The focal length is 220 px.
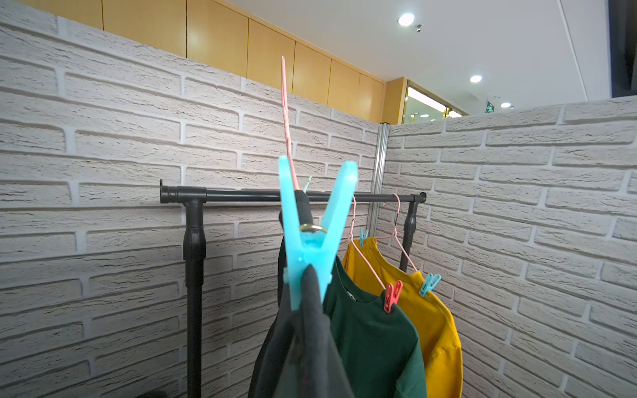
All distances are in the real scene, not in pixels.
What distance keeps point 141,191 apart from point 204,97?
250 millimetres

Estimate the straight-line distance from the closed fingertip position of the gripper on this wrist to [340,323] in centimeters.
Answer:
45.9

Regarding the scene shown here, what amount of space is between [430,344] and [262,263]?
49.3 cm

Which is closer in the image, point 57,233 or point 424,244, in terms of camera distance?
point 57,233

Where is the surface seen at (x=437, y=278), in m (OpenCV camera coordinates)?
(0.266, 0.148, 0.479)

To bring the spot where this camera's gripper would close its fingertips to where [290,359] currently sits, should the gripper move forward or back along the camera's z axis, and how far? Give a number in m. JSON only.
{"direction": "back", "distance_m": 0.022}

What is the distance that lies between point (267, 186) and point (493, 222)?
67.5 centimetres

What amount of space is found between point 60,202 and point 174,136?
9.21 inches

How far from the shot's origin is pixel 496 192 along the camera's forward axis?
645 mm

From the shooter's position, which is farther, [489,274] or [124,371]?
[489,274]

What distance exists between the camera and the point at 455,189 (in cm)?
73.3

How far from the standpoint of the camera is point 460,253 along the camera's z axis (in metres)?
0.729

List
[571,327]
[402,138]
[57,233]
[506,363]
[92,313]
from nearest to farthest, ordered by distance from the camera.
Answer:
[57,233] < [92,313] < [571,327] < [506,363] < [402,138]

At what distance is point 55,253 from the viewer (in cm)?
43.8

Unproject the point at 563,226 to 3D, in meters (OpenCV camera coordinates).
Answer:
(0.609, 0.047, 0.543)

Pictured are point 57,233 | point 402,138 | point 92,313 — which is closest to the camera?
point 57,233

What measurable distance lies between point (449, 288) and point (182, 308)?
0.831m

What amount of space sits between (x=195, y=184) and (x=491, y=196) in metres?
0.824

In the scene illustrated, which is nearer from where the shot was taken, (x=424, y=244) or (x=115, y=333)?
(x=115, y=333)

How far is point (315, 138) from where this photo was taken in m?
0.745

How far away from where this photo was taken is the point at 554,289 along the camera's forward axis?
0.559 metres

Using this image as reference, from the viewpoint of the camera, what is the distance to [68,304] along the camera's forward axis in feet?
1.523

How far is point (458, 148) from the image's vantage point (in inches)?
28.38

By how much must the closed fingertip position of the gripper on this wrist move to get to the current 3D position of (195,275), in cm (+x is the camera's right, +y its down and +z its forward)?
(-18.5, 5.2, 25.5)

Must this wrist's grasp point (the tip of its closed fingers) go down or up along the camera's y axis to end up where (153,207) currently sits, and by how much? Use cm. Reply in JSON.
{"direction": "up", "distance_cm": 4.5}

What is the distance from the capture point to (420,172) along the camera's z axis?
82.6 cm

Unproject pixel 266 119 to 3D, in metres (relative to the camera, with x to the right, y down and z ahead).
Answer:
(-0.133, -0.228, 0.634)
